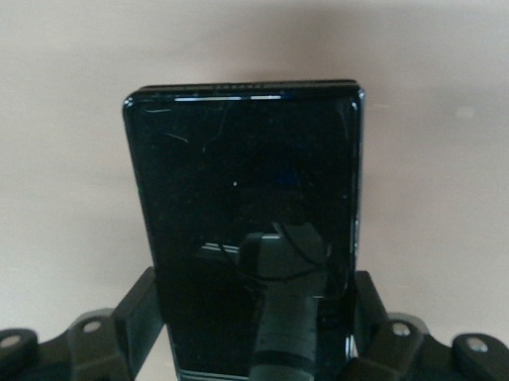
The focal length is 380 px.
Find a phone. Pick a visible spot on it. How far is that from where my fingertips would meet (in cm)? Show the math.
Where the fingertips would meet: at (261, 284), depth ~ 16.4 cm
Phone: at (248, 168), depth ~ 11.5 cm
Forward = object depth - fingertip depth = 11.5 - 16.4 = -4.9 cm
Right of the fingertips ~ -0.1 cm
Down from the fingertips ~ -5.3 cm
Distance = sqrt(forward**2 + right**2 + down**2) = sqrt((-4.9)**2 + (-0.1)**2 + (-5.3)**2) = 7.2 cm
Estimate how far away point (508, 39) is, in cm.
17.9
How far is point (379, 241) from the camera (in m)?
0.23
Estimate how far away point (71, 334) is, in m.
0.11
